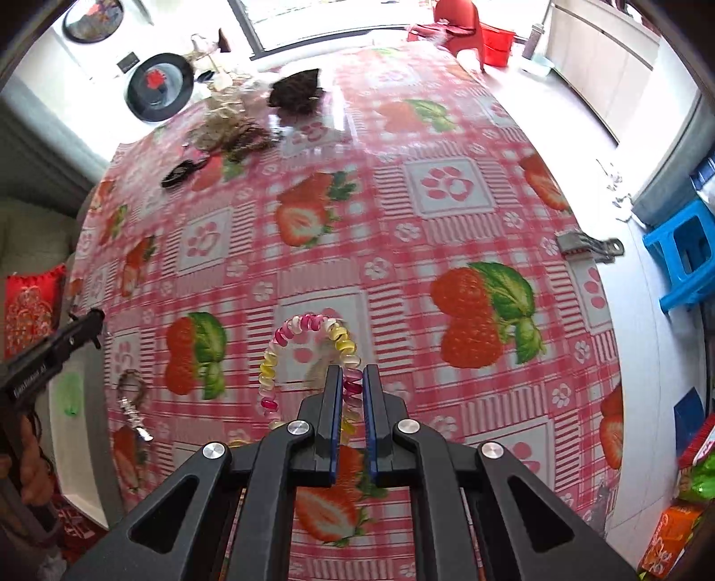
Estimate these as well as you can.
Q: In three-dimensional space, how far apart are pixel (248, 372) and pixel (328, 74)? Reply in plain English.
A: The actual distance between pixel (248, 372) and pixel (328, 74) is close to 0.456 meters.
Q: How far apart are pixel (218, 253) and pixel (388, 452) in real space, point to point? Reply in plain English.
A: Straight-line distance, pixel (218, 253) to pixel (388, 452): 0.252 meters.
Q: How far is pixel (388, 452) from where the picture was taken? Reply in plain English.
A: The camera sees pixel (388, 452) at a depth of 0.068 meters.
Q: From the viewpoint of this shot, is pixel (248, 372) under 0.4 meters away? True or false?
A: true
